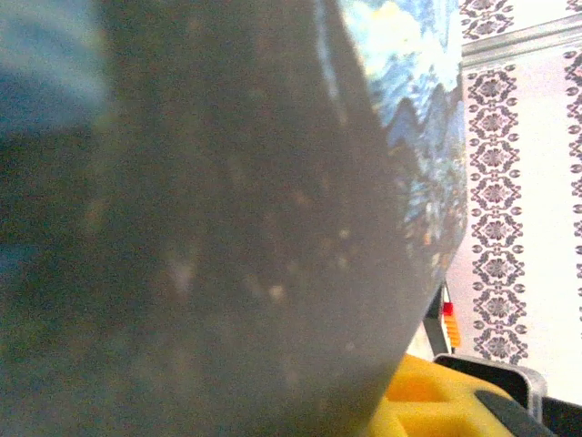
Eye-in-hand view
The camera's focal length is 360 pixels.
i need the depth for pixel column 506, row 86
I need it in centimeters. Reply in plain English.
About 58.5 cm.
Find the depth of pixel column 410, row 322. I need it in centimeters. Reply in plain English.
The depth is 6.9 cm.
I need to know: is pixel column 496, row 41 nearer the camera than pixel column 388, row 335 is?
no
what is distance between pixel column 410, row 322 and pixel column 466, row 329
I need it in centimeters. Reply in plain English.
Roughly 58.1 cm in a straight line.
How distant is pixel column 455, row 299 from pixel column 572, row 99, in centimeters? Reply in plain English.
approx 35.1 cm
Estimate depth: pixel column 572, row 99. I need it in centimeters. Reply in plain English.
The depth is 53.5 cm.
Let me know the depth of pixel column 455, row 299. I need it in centimeters. Reply in plain English.
Roughly 57.9 cm from the viewpoint.
